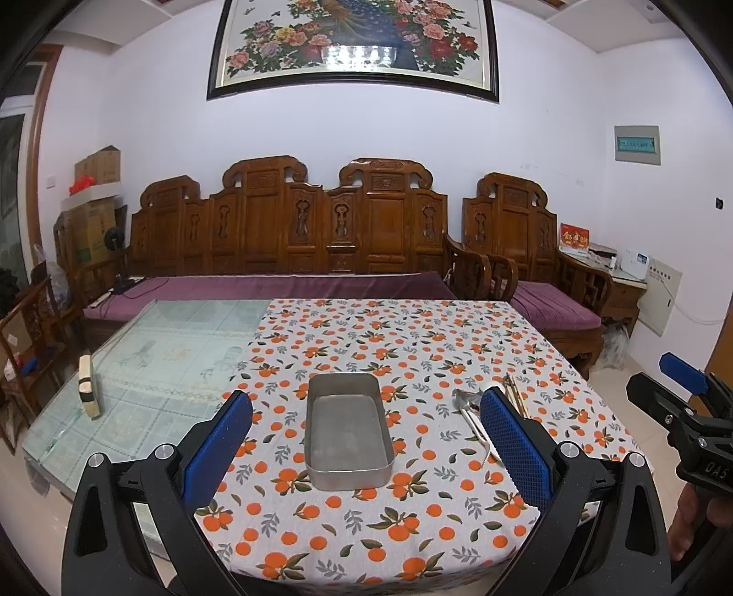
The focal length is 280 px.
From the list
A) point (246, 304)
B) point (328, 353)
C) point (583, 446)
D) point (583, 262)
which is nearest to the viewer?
point (583, 446)

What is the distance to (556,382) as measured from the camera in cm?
54.6

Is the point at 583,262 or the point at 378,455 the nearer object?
the point at 378,455

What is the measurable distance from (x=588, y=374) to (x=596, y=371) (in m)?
0.221

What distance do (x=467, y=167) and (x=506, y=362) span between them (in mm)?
1308

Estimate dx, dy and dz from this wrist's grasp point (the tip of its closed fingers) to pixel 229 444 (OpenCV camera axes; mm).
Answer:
(-51, 15, -42)

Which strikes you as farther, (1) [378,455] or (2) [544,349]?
(2) [544,349]

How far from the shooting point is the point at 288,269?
60.30 inches

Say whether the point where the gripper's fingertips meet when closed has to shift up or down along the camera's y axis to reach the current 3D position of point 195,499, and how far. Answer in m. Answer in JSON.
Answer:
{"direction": "down", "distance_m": 0.020}

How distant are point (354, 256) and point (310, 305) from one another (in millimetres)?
713

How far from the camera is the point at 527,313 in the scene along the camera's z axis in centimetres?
108.5

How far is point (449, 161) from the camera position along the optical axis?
1.435 meters

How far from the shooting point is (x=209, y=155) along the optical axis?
1.355 m

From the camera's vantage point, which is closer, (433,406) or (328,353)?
(433,406)

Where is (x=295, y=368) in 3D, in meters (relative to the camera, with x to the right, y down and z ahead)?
(-0.154, 0.124, 0.592)

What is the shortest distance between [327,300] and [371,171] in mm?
915

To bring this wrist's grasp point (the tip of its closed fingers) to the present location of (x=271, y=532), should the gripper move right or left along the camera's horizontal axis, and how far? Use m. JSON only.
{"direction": "left", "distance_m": 0.122}

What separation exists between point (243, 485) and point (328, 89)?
1.790 metres

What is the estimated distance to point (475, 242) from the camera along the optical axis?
5.093ft

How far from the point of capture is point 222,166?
1394mm

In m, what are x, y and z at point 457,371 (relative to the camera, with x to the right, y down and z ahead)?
(0.206, 0.134, 0.599)

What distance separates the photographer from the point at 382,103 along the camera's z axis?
1290 mm

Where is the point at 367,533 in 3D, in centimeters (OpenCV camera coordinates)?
(0.1, 28.2, 27.8)

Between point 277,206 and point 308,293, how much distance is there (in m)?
0.596

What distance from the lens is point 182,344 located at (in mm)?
649

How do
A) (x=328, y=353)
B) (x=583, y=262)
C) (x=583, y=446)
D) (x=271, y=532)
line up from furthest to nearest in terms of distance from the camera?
(x=583, y=262) → (x=328, y=353) → (x=583, y=446) → (x=271, y=532)

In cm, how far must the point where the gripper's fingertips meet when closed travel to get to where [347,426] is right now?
35.9
